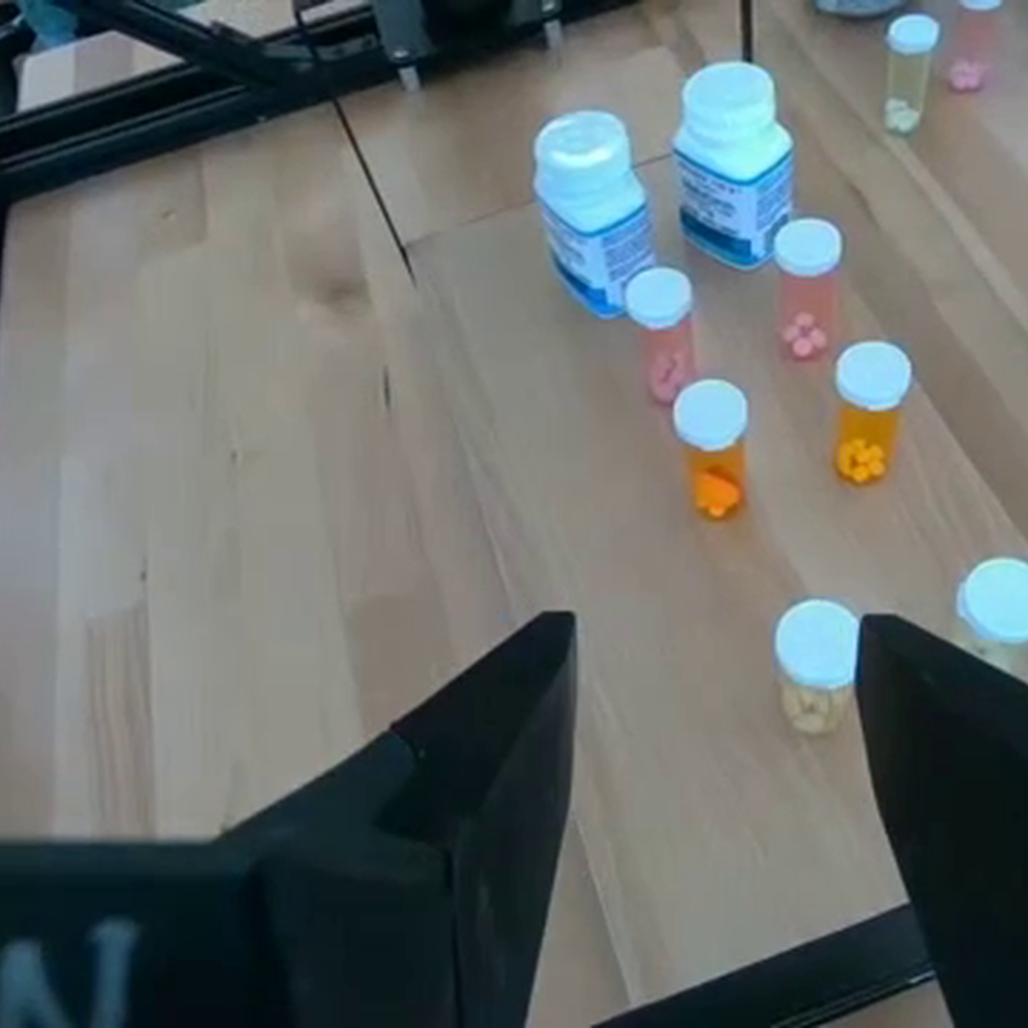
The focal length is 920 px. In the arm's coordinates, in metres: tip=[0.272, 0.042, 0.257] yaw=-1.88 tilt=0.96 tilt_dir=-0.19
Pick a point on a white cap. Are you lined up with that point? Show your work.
White cap: at (1006, 595)
Going straight down, the gripper lands at: (787, 952)
Error right in the picture ≈ 0.078 m
Error up in the picture ≈ 0.090 m
Picture right, in the arm's axes = (cos(yaw), sin(yaw)) = (cos(-1.88), sin(-1.88)) = (-0.304, -0.953)
Picture up, in the arm's axes = (-sin(yaw), cos(yaw)) = (0.953, -0.304)
Move = error right × picture right + error up × picture up = 0.078 × (-0.304, -0.953) + 0.090 × (0.953, -0.304) = (0.062, -0.102) m
Goal = tip + move = (0.272, 0.042) + (0.062, -0.102) = (0.334, -0.060) m
Distance to move = √(0.062² + (-0.102)²) = 0.119 m
Lined up (within 0.02 m)? 0.119 ≥ 0.02, so no
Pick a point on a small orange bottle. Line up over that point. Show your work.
Small orange bottle: at (712, 404)
Going straight down, the gripper lands at: (787, 952)
Error right in the picture ≈ -0.009 m
Error up in the picture ≈ 0.172 m
Picture right, in the arm's axes = (cos(yaw), sin(yaw)) = (cos(-1.88), sin(-1.88)) = (-0.304, -0.953)
Picture up, in the arm's axes = (-sin(yaw), cos(yaw)) = (0.953, -0.304)
Move = error right × picture right + error up × picture up = -0.009 × (-0.304, -0.953) + 0.172 × (0.953, -0.304) = (0.167, -0.044) m
Goal = tip + move = (0.272, 0.042) + (0.167, -0.044) = (0.439, -0.002) m
Distance to move = √(0.167² + (-0.044)²) = 0.173 m
Already lined up (within 0.02 m)? 0.173 ≥ 0.02, so no
